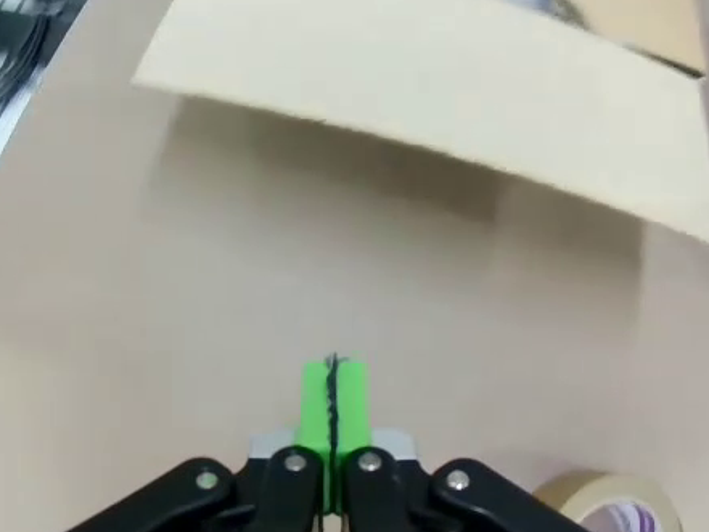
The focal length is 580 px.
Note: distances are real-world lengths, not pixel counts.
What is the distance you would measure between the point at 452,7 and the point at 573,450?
0.29 m

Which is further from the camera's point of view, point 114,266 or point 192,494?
point 114,266

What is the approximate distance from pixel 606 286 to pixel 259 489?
13.96 inches

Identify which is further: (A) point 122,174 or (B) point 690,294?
(B) point 690,294

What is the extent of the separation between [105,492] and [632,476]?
1.031ft

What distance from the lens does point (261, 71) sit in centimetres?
27.3

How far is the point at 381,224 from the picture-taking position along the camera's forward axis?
37.9 centimetres

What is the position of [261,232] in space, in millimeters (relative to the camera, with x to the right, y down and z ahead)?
(-59, -21, 364)

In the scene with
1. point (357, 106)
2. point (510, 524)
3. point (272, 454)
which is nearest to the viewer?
point (510, 524)

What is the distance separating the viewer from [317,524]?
0.315 feet

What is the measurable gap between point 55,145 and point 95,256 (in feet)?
0.30

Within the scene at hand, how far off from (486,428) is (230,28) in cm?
28.2

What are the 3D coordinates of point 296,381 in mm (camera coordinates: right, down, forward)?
(-34, 70, 340)

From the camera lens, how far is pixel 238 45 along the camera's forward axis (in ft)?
0.91

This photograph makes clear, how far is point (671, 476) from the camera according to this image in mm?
357

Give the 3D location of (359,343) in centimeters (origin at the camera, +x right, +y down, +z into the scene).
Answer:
(0.3, 4.8, 35.3)

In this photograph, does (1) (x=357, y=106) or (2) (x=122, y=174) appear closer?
(1) (x=357, y=106)

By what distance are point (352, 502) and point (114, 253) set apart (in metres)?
0.30

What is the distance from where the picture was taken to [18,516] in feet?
0.93

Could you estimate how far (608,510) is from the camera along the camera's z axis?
330 millimetres

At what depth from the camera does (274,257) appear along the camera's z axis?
360mm

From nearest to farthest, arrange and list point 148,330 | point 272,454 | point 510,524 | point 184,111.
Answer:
point 510,524 → point 272,454 → point 148,330 → point 184,111

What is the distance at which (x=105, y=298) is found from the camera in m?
0.34
